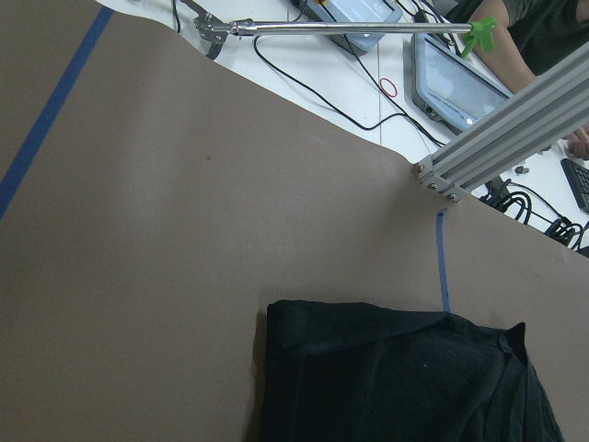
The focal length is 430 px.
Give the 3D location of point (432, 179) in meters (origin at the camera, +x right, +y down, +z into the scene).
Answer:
(0.159, -0.051, 0.495)

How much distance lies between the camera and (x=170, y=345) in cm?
28.6

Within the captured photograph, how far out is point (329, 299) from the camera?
37.1 cm

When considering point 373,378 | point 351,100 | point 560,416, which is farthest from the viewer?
point 351,100

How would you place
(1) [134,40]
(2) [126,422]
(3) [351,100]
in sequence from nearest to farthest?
1. (2) [126,422]
2. (1) [134,40]
3. (3) [351,100]

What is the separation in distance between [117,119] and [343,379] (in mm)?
274

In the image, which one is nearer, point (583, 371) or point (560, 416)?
point (560, 416)

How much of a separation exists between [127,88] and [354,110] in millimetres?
420

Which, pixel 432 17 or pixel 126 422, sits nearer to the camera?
pixel 126 422

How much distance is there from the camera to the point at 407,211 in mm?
479

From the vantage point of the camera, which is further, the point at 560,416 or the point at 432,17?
the point at 432,17

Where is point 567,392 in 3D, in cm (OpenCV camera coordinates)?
(31.4, 19.5, 49.1)

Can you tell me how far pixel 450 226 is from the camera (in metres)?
0.51

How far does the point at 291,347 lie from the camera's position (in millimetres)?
329

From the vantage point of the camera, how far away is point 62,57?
0.34 metres

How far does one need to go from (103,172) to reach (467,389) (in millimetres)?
374

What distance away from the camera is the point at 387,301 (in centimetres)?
40.6

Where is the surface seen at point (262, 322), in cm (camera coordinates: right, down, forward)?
(-2.5, 7.6, 32.9)

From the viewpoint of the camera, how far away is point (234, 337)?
1.022 ft

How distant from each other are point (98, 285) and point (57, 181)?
0.258 feet

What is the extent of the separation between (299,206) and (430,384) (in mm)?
200

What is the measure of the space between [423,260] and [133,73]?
1.103 ft

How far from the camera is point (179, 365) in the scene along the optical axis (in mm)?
284
